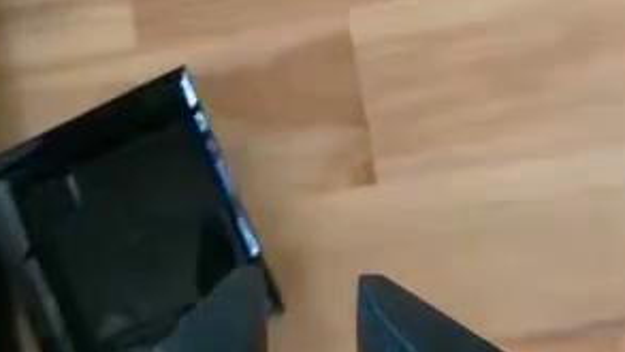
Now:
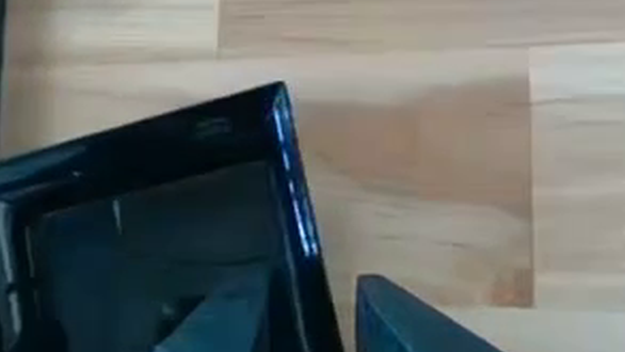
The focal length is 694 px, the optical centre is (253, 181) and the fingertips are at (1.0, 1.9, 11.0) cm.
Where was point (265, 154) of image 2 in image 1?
[183, 117]
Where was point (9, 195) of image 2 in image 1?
[8, 176]
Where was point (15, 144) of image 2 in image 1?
[2, 138]
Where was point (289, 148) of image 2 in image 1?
[198, 112]
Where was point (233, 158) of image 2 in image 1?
[161, 122]
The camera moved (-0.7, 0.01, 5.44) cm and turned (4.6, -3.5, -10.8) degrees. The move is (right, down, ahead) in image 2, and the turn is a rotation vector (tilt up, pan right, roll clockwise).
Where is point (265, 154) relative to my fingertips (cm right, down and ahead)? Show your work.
Match in image 1: (183, 117)
Lens distortion: small
With the camera's turn undone = (183, 117) rotated by (-4.6, 3.5, 10.8) degrees = (234, 165)
Parallax in x = 234 - 265 = -31 px
Pixels from centre = 234 - 253 = -19 px
Depth = (focal length × move right - pixels from centre × move ahead) / parallax = (694 × (-0.7) - (-19) × 5.44) / (-31) = (-485.8 - (-103.36)) / (-31) = -382.44 / (-31) = 12.3 cm
Right of the camera = (x - centre x) × depth / focal length = (265 - 253) × 12.3 / 694 = 0.2 cm
Down from the camera = (y - centre y) × depth / focal length = (154 - 181) × 12.3 / 694 = -0.5 cm
Offset = (right, down, depth) - fingertips = (0.2, -0.5, 12.3) - (1.0, 1.9, 11.0) = (-0.8, -2.4, 1.3) cm
Would the fingertips close on that exact spot? no
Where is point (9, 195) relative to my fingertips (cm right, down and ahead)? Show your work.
Match in image 1: (8, 176)
Lens distortion: small
With the camera's turn undone = (8, 176) rotated by (-4.6, 3.5, 10.8) degrees = (54, 190)
Parallax in x = 54 - 9 = 45 px
Pixels from centre = 54 - 253 = -199 px
Depth = (focal length × move right - pixels from centre × move ahead) / parallax = (694 × (-0.7) - (-199) × 5.44) / 45 = (-485.8 - (-1082.56)) / 45 = 596.76 / 45 = 13.3 cm
Right of the camera = (x - centre x) × depth / focal length = (9 - 253) × 13.3 / 694 = -4.7 cm
Down from the camera = (y - centre y) × depth / focal length = (195 - 181) × 13.3 / 694 = 0.3 cm
Offset = (right, down, depth) - fingertips = (-4.7, 0.3, 13.3) - (1.0, 1.9, 11.0) = (-5.7, -1.6, 2.3) cm
Would the fingertips close on that exact spot? no
